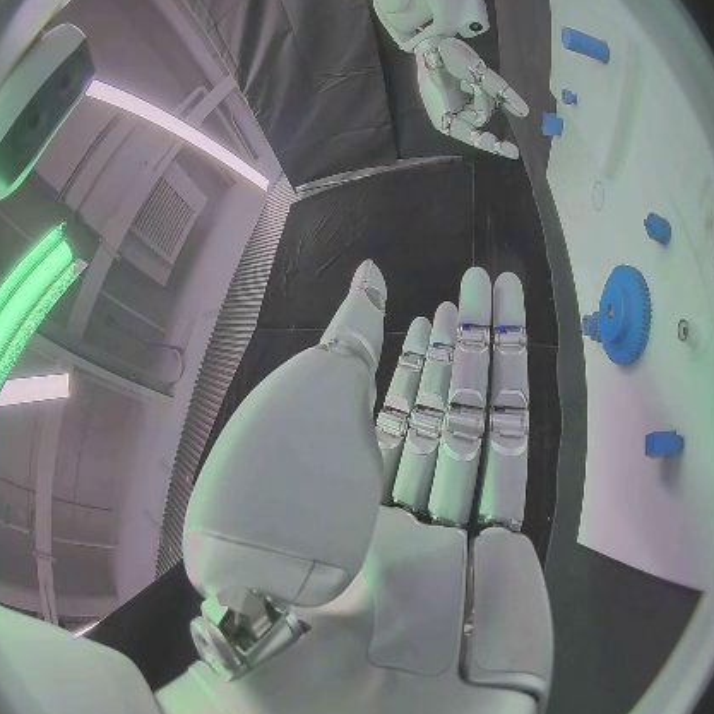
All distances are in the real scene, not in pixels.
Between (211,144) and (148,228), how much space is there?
0.869 metres

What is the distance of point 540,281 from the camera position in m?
0.616

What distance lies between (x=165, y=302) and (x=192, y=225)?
2.079ft

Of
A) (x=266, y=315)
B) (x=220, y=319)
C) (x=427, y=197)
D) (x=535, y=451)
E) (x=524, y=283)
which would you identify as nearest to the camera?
(x=535, y=451)

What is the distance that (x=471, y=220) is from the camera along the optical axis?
778 millimetres

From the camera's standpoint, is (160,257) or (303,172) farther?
(160,257)

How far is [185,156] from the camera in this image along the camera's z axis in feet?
4.839

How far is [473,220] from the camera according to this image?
0.775 metres

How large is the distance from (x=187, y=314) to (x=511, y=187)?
2210mm

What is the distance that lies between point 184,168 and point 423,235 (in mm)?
2161

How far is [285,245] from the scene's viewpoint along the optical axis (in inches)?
48.13

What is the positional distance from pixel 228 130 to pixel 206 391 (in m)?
1.952

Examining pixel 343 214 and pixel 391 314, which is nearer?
pixel 391 314

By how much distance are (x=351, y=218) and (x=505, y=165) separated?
2.456ft

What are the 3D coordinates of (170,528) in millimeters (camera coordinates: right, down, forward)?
(-1211, 887, 1046)

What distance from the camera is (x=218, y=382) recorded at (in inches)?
46.60

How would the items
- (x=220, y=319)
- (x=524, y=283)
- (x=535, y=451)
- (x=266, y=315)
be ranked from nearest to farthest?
1. (x=535, y=451)
2. (x=524, y=283)
3. (x=266, y=315)
4. (x=220, y=319)

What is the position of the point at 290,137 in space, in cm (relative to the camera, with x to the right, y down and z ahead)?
(-34.5, -95.5, 102.5)

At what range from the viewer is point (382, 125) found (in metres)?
0.917

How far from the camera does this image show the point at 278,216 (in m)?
1.394

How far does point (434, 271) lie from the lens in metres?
0.783

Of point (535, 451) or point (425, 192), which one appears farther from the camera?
point (425, 192)

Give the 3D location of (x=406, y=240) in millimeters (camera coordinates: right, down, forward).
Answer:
(199, -371, 876)
